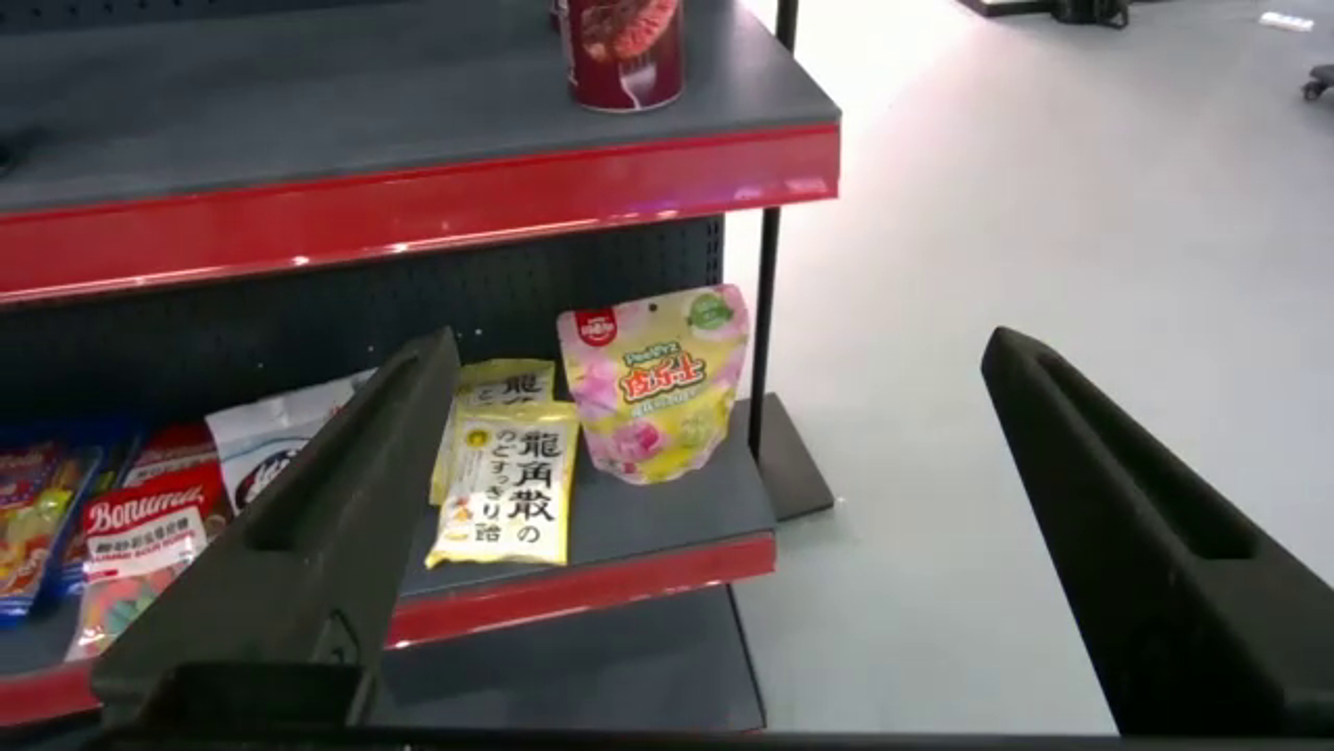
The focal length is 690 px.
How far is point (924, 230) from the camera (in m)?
1.97
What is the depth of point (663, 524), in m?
0.68
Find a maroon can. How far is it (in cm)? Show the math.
Location: (622, 40)
Endpoints: (567, 56), (682, 56)
Size in pixels = 682 − 567 = 115 px
Actual size ≈ 6.1 cm
Distance = focal length × actual size ÷ size in pixels = 690 × 6.1 ÷ 115 = 36.6 cm
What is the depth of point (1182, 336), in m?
1.69
